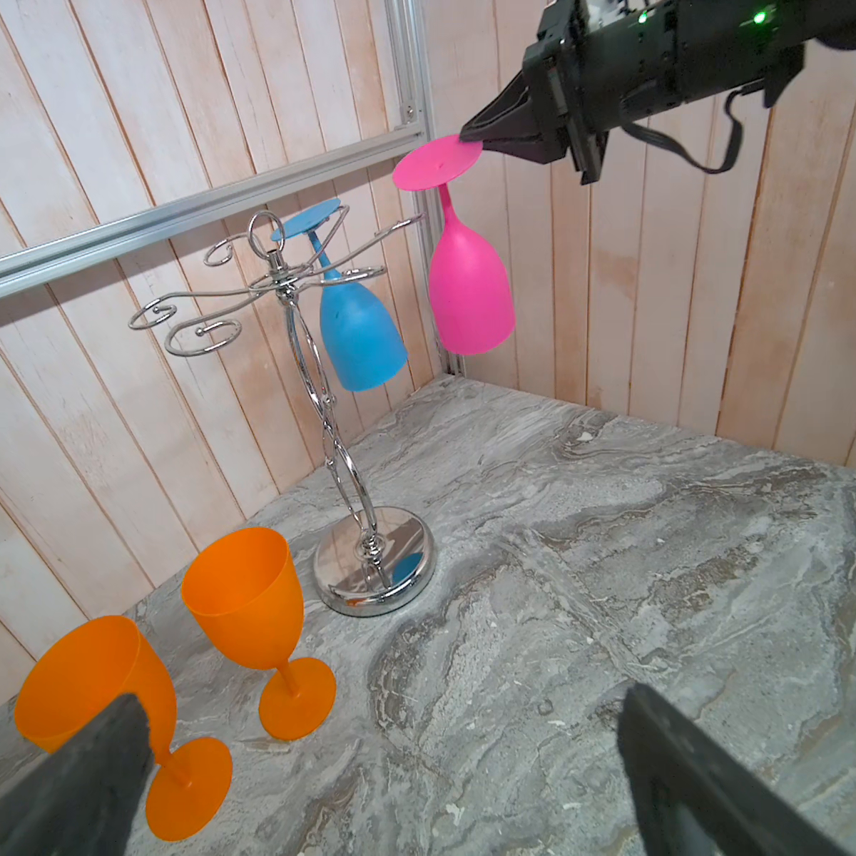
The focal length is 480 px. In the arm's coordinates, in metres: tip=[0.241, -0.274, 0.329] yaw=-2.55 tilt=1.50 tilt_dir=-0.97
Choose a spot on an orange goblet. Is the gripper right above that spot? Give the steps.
Orange goblet: at (250, 622)
Going straight down, the gripper lands: below the picture
Offset right in the picture ≈ -0.132 m
Offset up in the picture ≈ 0.179 m
Picture right, in the arm's axes = (cos(yaw), sin(yaw)) = (cos(-2.55), sin(-2.55)) = (-0.830, -0.558)
Picture up, in the arm's axes = (-sin(yaw), cos(yaw)) = (0.558, -0.830)
Move = offset right × picture right + offset up × picture up = -0.132 × (-0.830, -0.558) + 0.179 × (0.558, -0.830) = (0.209, -0.075) m
Target = tip + move = (0.241, -0.274) + (0.209, -0.075) = (0.450, -0.349) m
Distance to move = √(0.209² + (-0.075)²) = 0.222 m
Lined up (within 0.02 m)? 0.222 ≥ 0.02, so no
